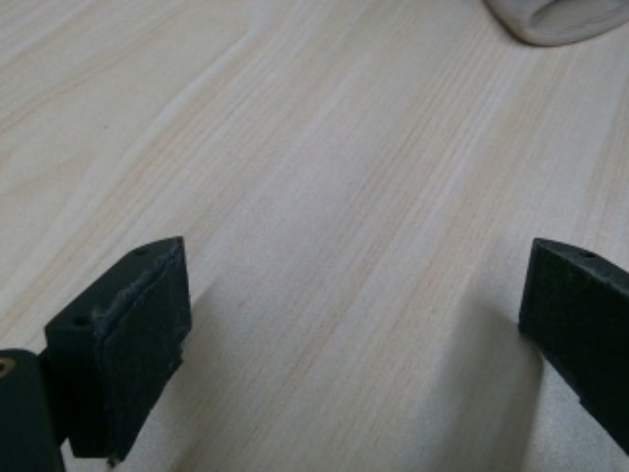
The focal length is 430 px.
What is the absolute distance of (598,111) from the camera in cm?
13.8

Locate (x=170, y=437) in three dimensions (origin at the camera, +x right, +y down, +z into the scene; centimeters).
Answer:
(-3.2, 4.5, 9.5)

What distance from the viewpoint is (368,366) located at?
0.101 metres

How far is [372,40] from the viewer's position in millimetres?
154

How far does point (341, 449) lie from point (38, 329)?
0.259 feet

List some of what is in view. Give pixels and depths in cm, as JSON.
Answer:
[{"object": "tan glove", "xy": [569, 18], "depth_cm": 15.8}]

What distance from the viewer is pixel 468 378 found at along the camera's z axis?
0.100 metres

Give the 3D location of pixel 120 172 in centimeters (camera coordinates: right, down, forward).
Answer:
(-5.8, -1.9, 12.7)

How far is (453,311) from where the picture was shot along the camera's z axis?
0.353 feet

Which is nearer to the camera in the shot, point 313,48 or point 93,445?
point 93,445

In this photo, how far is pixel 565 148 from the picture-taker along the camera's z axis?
0.429ft

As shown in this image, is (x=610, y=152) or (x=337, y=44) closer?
(x=610, y=152)

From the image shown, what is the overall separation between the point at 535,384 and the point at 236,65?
0.132 metres

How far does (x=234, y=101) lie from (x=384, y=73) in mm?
52

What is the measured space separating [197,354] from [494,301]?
0.247 ft

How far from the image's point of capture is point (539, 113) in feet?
0.450

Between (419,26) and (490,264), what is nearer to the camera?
(490,264)

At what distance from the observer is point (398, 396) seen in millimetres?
98
